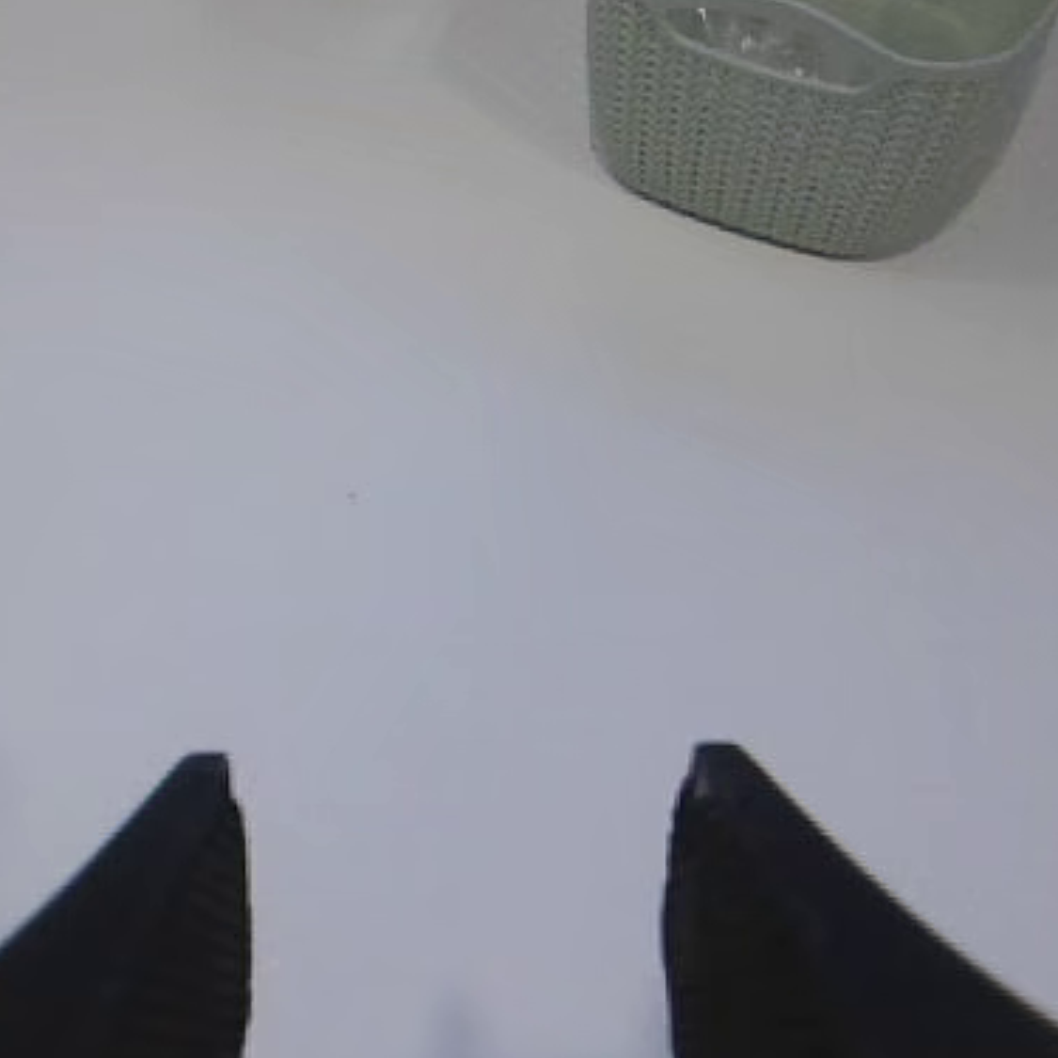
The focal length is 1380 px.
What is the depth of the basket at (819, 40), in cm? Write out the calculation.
True size ≈ 14.2 cm
Edge pixels: (591, 64), (1036, 64)
Apparent size = 1036 - 591 = 445 px
Distance from the camera = focal length * true size / apparent size = 1380 * 14.2 / 445 = 44.0 cm
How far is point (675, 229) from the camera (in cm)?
50.1
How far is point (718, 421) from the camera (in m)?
0.440
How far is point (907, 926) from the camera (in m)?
0.089
